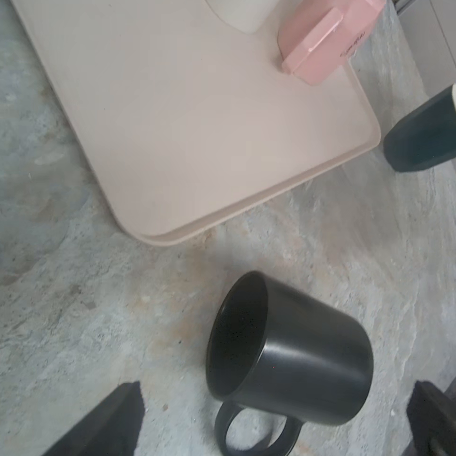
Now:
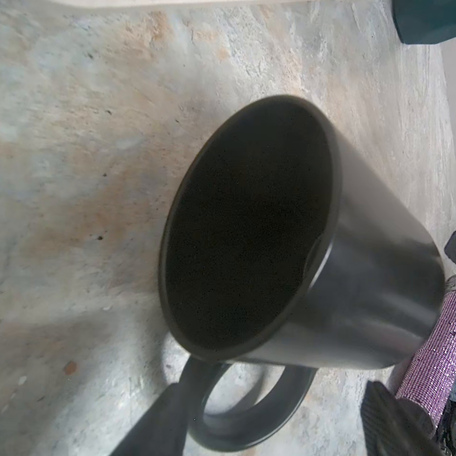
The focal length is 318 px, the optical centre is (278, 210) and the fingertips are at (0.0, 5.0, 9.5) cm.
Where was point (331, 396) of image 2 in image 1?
out of view
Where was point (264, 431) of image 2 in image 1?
out of view
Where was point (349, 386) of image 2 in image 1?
[352, 454]
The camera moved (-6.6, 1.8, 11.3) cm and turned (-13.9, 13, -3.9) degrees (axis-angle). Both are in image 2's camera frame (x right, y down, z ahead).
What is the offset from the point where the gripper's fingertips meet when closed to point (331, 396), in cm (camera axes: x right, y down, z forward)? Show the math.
Same point in image 1: out of view, so can't triangulate
Depth ≈ 20.4 cm
Right of the camera ≈ 3.4 cm
Down from the camera ≈ 11.1 cm
From the fingertips = (right, down, depth) − fingertips = (3.4, 11.1, 20.4) − (0.0, 5.0, 9.5) = (3.4, 6.1, 10.9) cm
Would the fingertips close on that exact spot? no
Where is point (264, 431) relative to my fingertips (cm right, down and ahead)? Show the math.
Same point in image 1: out of view, so can't triangulate
Depth ≈ 13.7 cm
Right of the camera ≈ -0.6 cm
Down from the camera ≈ 8.9 cm
From the fingertips = (right, down, depth) − fingertips = (-0.6, 8.9, 13.7) − (0.0, 5.0, 9.5) = (-0.6, 3.9, 4.2) cm
Would the fingertips close on that exact spot? no
